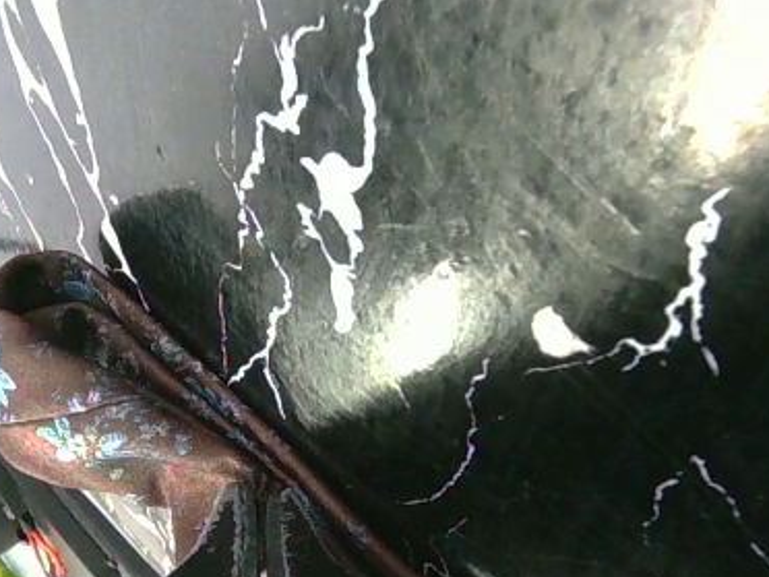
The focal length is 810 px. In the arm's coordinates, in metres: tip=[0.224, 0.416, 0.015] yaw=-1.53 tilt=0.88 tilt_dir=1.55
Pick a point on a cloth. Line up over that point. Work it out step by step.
Cloth: at (98, 404)
Where the gripper would land: (290, 485)
Offset right in the image ≈ -0.031 m
Offset up in the image ≈ 0.012 m
Image right, in the arm's axes = (cos(yaw), sin(yaw)) = (cos(-1.53), sin(-1.53)) = (0.041, -0.999)
Image up, in the arm's axes = (-sin(yaw), cos(yaw)) = (0.999, 0.041)
Move = offset right · image right + offset up · image up = -0.031 · (0.041, -0.999) + 0.012 · (0.999, 0.041) = (0.011, 0.031) m
New position = tip + move = (0.224, 0.416) + (0.011, 0.031) = (0.235, 0.447) m
Distance to move = √(0.011² + 0.031²) = 0.033 m
Lined up before moving (within 0.02 m)? 0.033 ≥ 0.02, so no
